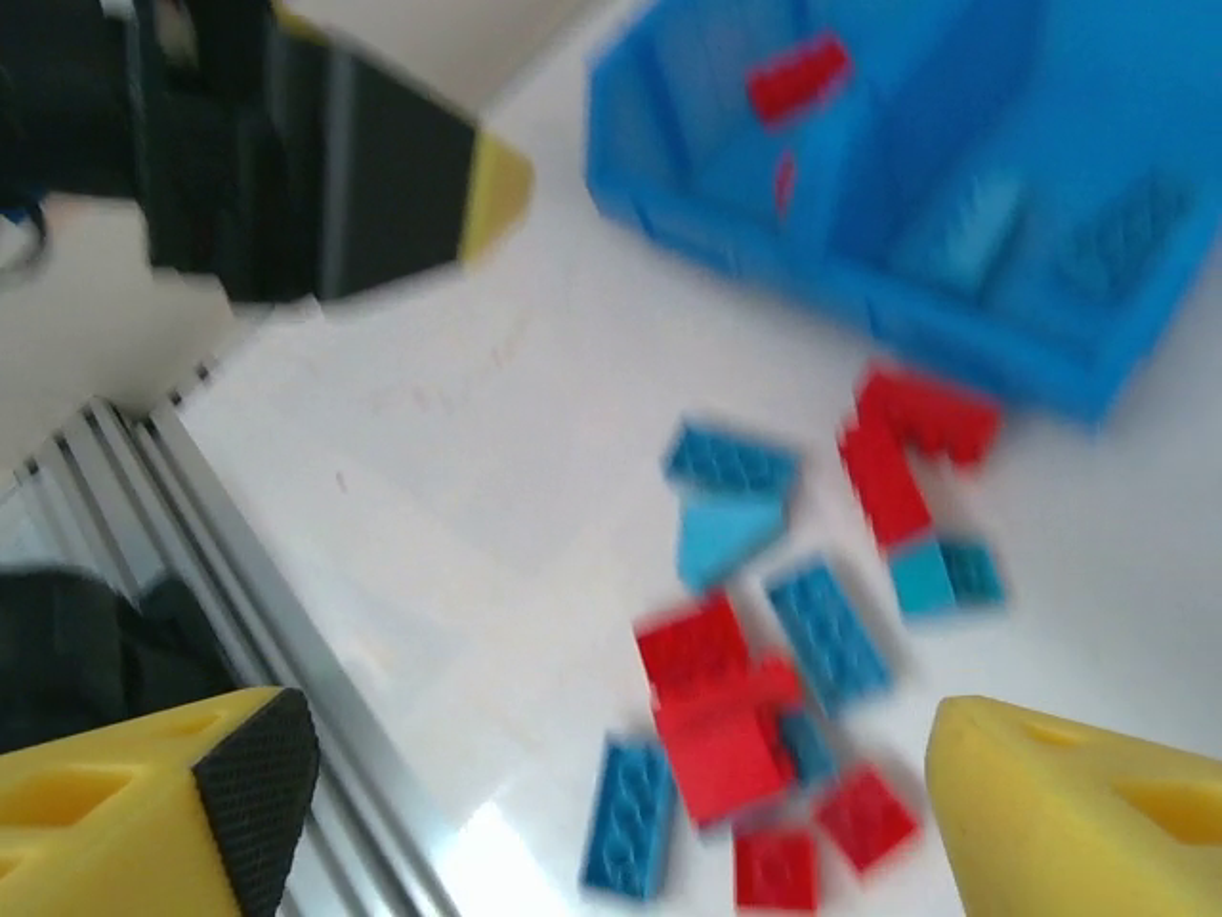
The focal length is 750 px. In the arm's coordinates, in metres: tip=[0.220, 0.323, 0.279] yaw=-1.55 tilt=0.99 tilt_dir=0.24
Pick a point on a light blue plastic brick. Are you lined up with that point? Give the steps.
Light blue plastic brick: pixel (634, 801)
Going straight down, the gripper lands at: (808, 814)
Error right in the image ≈ -0.072 m
Error up in the image ≈ 0.005 m
Image right, in the arm's axes = (cos(yaw), sin(yaw)) = (cos(-1.55), sin(-1.55)) = (0.021, -1.000)
Image up, in the arm's axes = (-sin(yaw), cos(yaw)) = (1.000, 0.021)
Move = error right × image right + error up × image up = -0.072 × (0.021, -1.000) + 0.005 × (1.000, 0.021) = (0.003, 0.072) m
New position = tip + move = (0.220, 0.323) + (0.003, 0.072) = (0.223, 0.395) m
Distance to move = √(0.003² + 0.072²) = 0.072 m
Lined up (within 0.02 m)? 0.072 ≥ 0.02, so no
